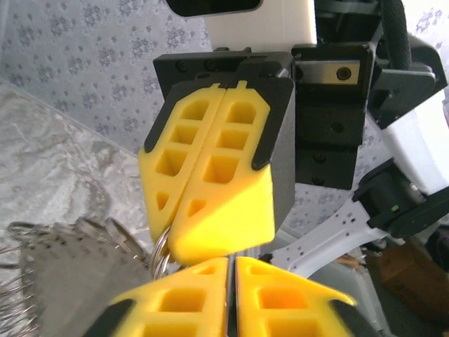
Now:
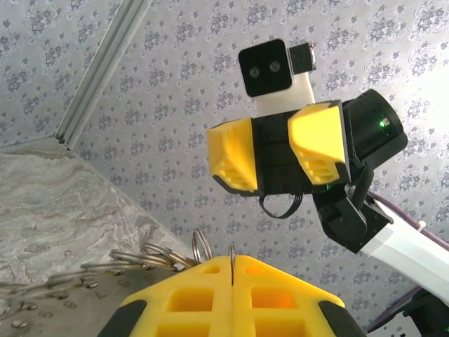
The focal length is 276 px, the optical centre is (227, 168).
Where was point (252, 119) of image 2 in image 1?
moved
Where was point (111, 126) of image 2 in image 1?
[36, 41]
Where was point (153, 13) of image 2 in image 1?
out of view
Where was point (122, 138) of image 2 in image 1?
[54, 55]
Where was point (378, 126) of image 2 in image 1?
moved
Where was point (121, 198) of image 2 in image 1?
[69, 124]
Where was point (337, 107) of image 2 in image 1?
moved
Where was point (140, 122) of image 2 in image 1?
[70, 31]
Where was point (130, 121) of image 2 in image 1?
[58, 31]
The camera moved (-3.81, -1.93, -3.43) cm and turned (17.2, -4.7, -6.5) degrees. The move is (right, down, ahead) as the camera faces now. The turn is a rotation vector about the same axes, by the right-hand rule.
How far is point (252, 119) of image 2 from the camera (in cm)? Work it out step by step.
In image 1: it moved, so can't triangulate
Depth by eye ≈ 23.0 cm
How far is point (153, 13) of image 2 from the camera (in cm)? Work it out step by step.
In image 1: out of view, so can't triangulate
Depth by eye ≈ 65.5 cm
